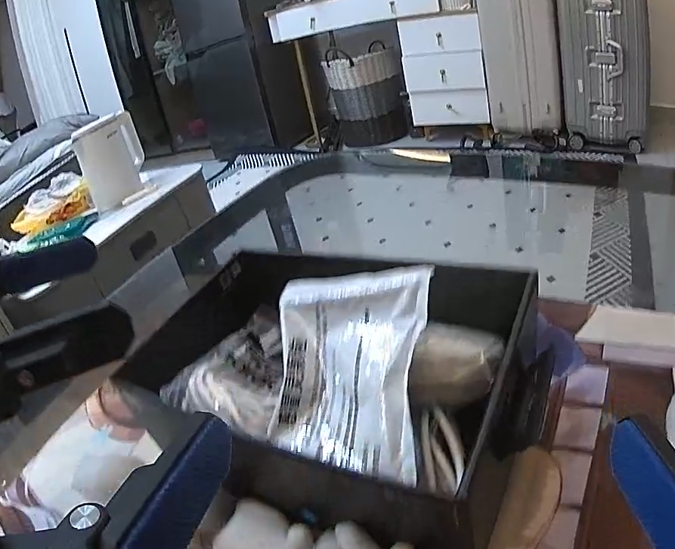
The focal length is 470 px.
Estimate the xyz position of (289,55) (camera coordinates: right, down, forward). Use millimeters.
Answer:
(-289, -1130, 2226)

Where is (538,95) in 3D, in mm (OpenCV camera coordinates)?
(758, -712, 1595)

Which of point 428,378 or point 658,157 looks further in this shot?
point 658,157

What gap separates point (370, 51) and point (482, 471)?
7.952ft

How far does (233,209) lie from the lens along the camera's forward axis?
58.7 cm

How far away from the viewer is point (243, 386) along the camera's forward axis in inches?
7.73

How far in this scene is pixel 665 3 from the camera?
1.427 metres

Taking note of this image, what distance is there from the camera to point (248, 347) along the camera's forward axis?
229 millimetres

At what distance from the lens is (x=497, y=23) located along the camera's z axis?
1509 mm

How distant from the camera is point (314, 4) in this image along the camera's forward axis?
1.824 m

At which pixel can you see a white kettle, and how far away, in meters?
(106,166), 1.061 meters

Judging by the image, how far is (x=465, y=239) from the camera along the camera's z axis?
392 mm

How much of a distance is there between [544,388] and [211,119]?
2.616 meters

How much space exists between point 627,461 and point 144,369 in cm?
21.6

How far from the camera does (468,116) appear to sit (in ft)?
5.971

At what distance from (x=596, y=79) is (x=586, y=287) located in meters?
1.547

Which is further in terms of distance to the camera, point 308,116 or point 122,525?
point 308,116

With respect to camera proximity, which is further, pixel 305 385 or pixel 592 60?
pixel 592 60
